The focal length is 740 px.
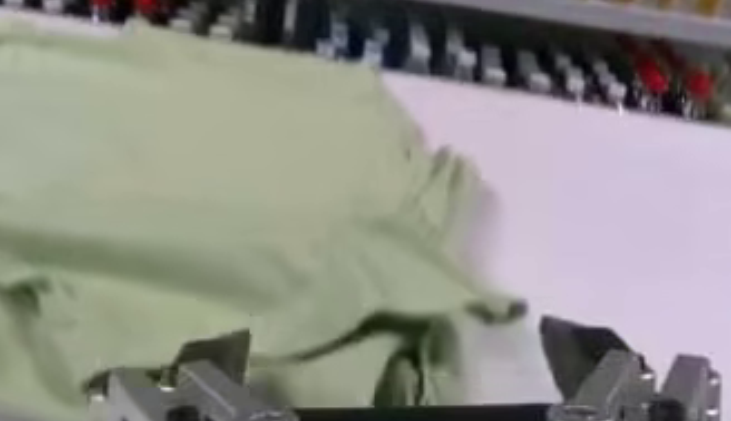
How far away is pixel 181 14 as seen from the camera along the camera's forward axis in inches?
52.54

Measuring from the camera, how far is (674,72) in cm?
132.7

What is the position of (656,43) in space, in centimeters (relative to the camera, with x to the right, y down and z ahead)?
(57.2, -32.8, 142.5)

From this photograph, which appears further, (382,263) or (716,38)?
(716,38)

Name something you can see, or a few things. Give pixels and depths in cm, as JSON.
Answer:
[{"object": "shirt", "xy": [43, 185], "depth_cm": 33.5}]

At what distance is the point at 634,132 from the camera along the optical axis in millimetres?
515

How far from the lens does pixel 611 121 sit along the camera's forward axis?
52.6 centimetres

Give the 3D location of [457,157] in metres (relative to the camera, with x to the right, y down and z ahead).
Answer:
(0.050, -0.029, 0.396)

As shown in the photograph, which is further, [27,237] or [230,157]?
[230,157]

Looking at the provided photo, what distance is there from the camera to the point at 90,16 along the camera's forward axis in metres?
1.30

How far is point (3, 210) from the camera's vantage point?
301mm

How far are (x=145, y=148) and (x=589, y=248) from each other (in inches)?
9.19

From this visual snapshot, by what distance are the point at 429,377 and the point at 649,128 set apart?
0.34 metres

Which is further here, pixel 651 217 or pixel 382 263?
pixel 651 217

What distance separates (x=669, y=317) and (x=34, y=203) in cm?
27.7

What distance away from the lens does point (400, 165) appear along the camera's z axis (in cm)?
41.1

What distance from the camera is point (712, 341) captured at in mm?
315

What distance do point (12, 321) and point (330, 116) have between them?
0.784 ft
